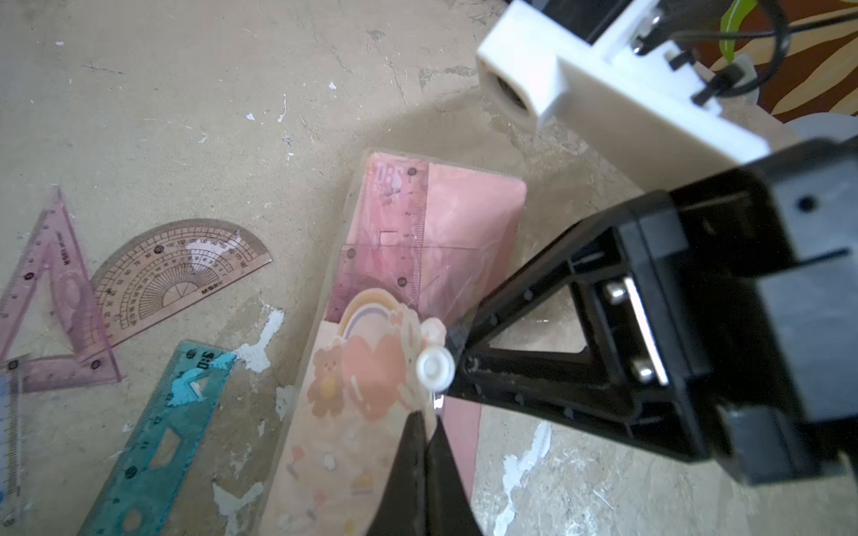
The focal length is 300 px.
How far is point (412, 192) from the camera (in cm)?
13.6
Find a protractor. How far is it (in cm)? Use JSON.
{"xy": [181, 274], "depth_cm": 17.4}
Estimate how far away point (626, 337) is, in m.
0.086
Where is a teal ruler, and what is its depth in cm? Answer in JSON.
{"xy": [157, 441], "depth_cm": 14.1}
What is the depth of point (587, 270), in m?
0.089
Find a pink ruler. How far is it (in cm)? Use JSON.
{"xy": [404, 223], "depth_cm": 13.3}
